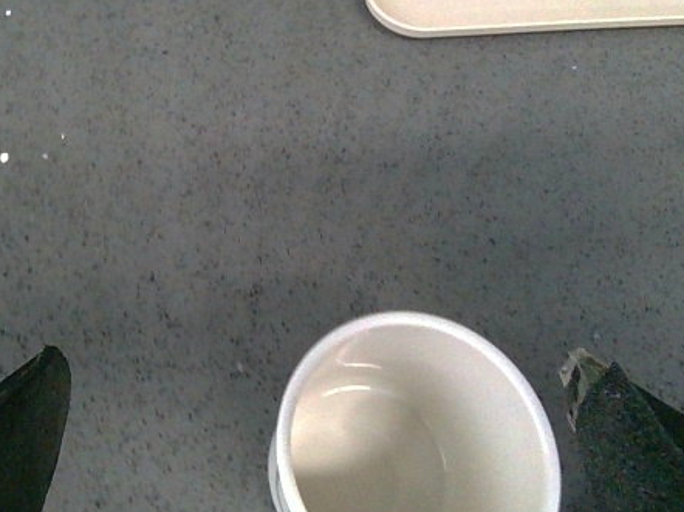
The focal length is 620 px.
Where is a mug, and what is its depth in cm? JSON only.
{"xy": [415, 469], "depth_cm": 26.6}
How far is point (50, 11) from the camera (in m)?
0.374
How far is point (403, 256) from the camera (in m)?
0.316
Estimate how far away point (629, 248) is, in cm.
32.8
